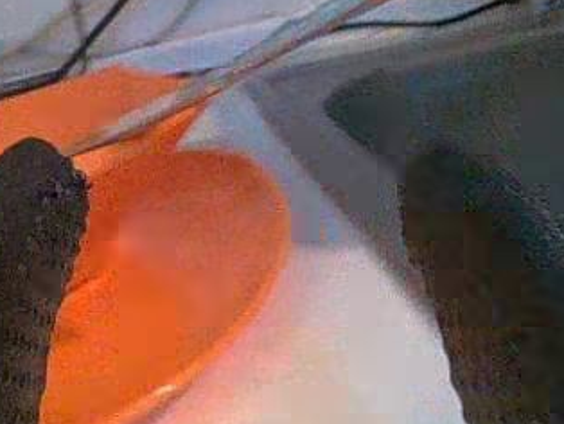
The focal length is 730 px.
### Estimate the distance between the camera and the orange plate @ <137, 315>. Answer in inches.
about 9.5 inches

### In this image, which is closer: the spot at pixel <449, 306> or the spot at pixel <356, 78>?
the spot at pixel <449, 306>

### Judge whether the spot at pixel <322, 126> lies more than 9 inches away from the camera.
yes

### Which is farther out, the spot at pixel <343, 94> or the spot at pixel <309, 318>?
the spot at pixel <343, 94>

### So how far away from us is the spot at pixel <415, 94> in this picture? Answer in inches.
about 22.4 inches

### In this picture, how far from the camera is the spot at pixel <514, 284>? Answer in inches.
about 3.1 inches

